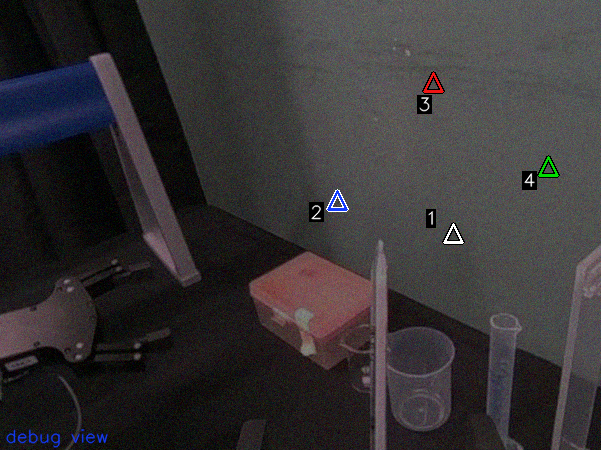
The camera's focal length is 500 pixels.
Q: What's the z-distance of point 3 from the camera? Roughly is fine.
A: 74 centimetres
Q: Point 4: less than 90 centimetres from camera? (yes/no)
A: yes
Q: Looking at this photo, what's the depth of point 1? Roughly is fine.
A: 83 centimetres
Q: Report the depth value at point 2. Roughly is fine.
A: 106 centimetres
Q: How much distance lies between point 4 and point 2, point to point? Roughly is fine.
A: 49 centimetres
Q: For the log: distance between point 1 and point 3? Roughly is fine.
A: 25 centimetres
